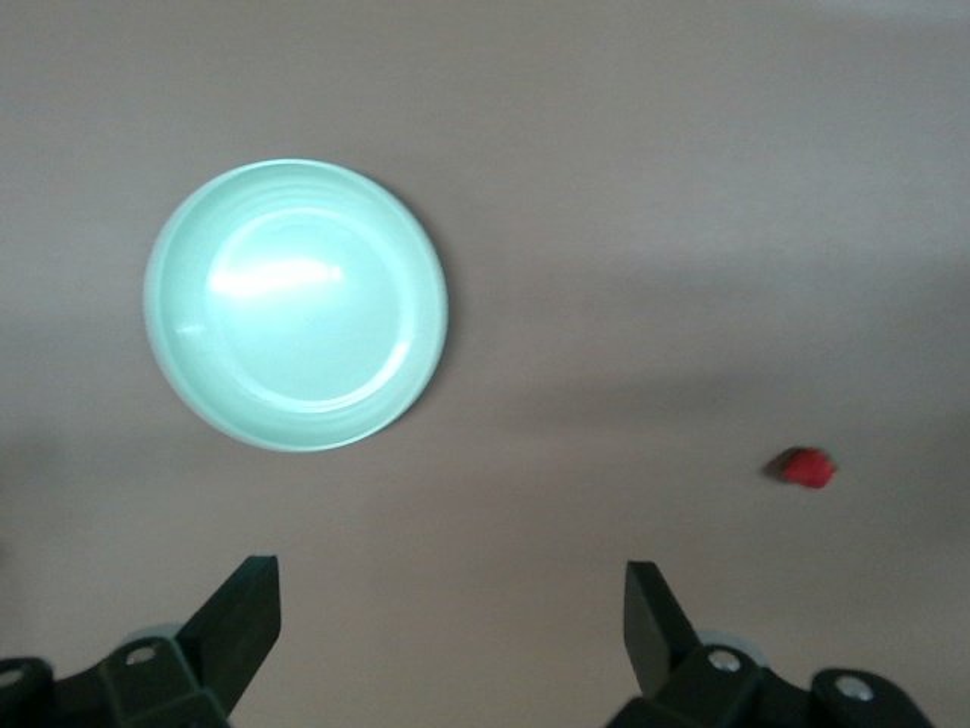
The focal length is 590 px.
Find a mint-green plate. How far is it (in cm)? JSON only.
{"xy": [297, 299], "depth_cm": 41.8}
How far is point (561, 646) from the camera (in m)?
0.482
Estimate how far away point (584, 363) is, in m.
0.444
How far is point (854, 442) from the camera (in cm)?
47.2
